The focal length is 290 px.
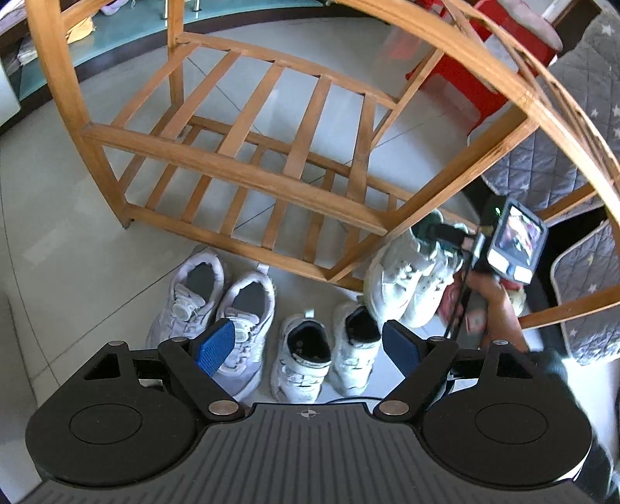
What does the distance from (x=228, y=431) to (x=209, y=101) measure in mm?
651

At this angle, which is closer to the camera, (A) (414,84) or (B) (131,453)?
(B) (131,453)

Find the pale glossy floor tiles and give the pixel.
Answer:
[58, 240]

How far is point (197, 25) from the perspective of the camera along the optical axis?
0.568m

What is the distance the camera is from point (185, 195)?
44.6 centimetres

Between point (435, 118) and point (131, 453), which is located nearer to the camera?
point (131, 453)

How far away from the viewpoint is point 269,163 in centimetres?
52.0

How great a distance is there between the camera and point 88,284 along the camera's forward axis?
1.195ft

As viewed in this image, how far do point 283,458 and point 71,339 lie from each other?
475 millimetres

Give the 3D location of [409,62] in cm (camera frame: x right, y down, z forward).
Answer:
(37.2, -71.0, 84.4)

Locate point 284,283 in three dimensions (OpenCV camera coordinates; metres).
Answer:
(-0.038, 0.045, 0.455)

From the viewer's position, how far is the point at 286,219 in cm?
49.1

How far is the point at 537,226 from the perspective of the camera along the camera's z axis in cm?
21.8

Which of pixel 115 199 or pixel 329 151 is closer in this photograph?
pixel 115 199

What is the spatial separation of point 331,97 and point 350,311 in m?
0.525

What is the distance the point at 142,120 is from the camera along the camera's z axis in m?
0.485

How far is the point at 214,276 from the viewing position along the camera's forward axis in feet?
1.199

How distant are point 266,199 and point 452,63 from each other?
71.8 centimetres
